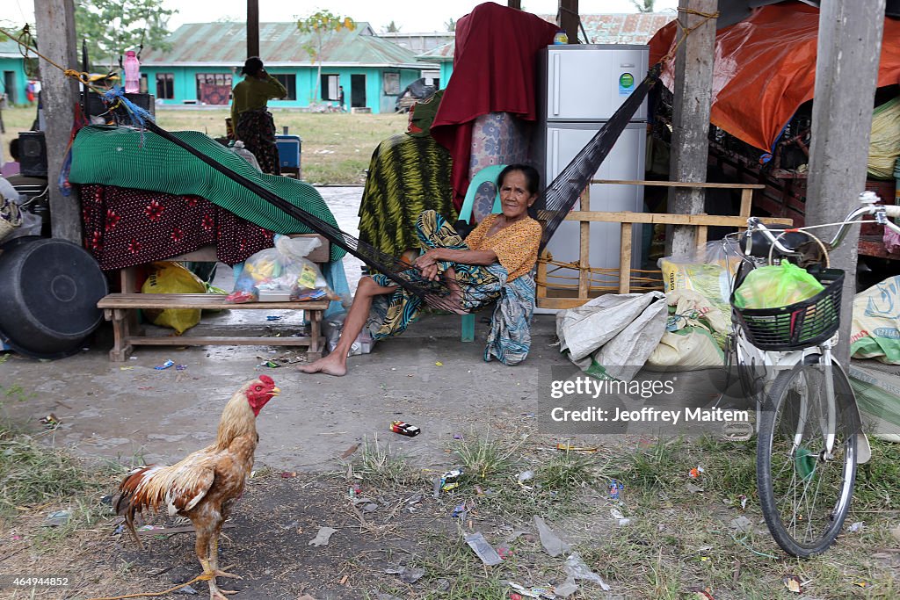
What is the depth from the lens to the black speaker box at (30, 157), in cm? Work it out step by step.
Opposite edges: (32, 131), (34, 177)
Physical size across the view ≈ 25.8 cm
Size in pixels = √((34 − 32)² + (177 − 131)²) = 46 px
Focal length ≈ 830 px
Depth = focal length × physical size / size in pixels = 830 × 25.8 / 46 = 465.5 cm
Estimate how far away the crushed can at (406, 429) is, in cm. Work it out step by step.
Opposite edges: (390, 424), (419, 434)
Physical size across the view ≈ 12.8 cm
Size in pixels = √((419 − 390)² + (434 − 424)²) = 31 px
Depth = focal length × physical size / size in pixels = 830 × 12.8 / 31 = 342.7 cm
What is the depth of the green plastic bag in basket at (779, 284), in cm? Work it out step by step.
Opposite edges: (734, 305), (820, 283)
Physical size across the view ≈ 25.9 cm
Size in pixels = √((820 − 734)² + (305 − 283)²) = 89 px
Depth = focal length × physical size / size in pixels = 830 × 25.9 / 89 = 241.5 cm
